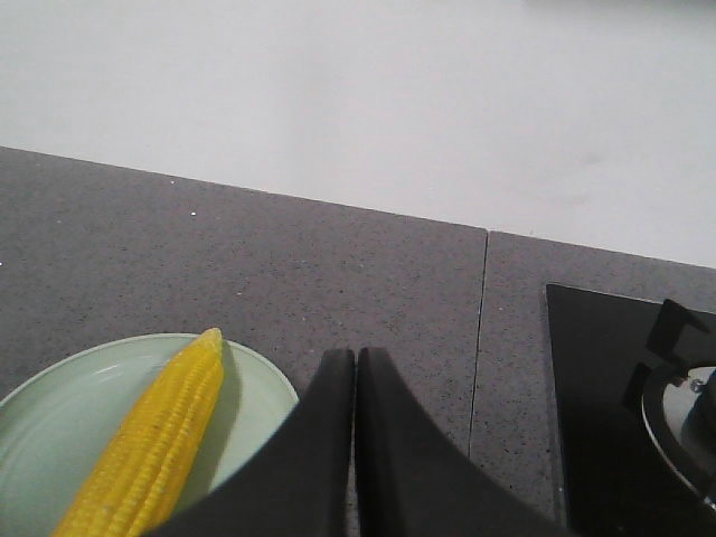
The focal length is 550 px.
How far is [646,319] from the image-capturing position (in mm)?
512

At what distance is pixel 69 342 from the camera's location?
0.44m

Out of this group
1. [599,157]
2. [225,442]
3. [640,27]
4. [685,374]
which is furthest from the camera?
[599,157]

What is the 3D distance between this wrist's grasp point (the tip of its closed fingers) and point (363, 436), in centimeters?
2.6

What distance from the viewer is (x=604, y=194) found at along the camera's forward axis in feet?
1.97

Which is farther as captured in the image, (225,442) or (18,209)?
(18,209)

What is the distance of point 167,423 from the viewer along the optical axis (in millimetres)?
312

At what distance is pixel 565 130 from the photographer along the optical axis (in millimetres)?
575

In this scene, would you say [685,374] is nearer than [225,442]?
No

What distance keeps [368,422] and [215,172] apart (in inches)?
25.71

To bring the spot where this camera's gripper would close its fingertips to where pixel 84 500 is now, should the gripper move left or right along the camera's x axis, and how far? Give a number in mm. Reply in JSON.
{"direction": "left", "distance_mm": 134}

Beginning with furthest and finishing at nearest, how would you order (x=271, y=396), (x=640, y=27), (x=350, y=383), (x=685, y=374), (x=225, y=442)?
1. (x=640, y=27)
2. (x=685, y=374)
3. (x=271, y=396)
4. (x=225, y=442)
5. (x=350, y=383)

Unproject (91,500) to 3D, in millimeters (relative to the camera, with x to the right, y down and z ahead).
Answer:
(-131, 121, 269)

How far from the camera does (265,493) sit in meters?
0.07

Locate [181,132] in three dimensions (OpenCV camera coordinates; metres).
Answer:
(-0.220, -0.148, 0.683)

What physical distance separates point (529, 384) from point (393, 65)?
1.149 ft

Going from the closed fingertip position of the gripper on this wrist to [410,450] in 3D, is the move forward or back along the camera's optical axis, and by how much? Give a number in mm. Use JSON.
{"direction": "back", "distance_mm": 43}

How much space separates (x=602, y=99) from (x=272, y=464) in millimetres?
571

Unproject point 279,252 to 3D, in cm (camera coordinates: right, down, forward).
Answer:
(-8.4, 0.0, 57.5)

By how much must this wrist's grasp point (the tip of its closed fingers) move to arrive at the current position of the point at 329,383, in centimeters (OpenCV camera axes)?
(-0.5, -0.7, -2.3)

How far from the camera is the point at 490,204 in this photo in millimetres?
638

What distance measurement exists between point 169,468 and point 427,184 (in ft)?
1.44

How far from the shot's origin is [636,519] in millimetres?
332

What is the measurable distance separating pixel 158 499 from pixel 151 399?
0.06 metres

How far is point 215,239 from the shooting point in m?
0.59

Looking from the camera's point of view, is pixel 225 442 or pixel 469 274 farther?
pixel 469 274

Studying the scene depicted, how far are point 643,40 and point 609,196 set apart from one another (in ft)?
0.53
